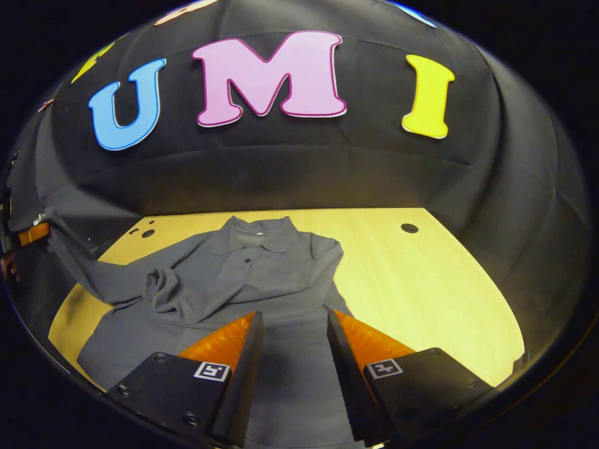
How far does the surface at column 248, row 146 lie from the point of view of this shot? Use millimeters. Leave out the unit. 460
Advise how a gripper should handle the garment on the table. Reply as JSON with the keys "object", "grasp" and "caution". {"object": "grey collared shirt", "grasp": "pinch a sleeve cuff or the hem edge", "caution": "move slowly to avoid bunching or stretching the fabric"}
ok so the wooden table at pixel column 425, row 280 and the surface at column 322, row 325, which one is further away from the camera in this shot wooden table at pixel column 425, row 280
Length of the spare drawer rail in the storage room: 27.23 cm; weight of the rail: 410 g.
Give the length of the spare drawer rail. 27.23 cm
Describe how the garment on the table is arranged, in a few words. Laid out, one sleeve folded across
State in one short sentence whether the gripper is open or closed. The gripper is open.
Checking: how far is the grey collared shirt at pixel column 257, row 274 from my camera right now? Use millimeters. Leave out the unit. 394
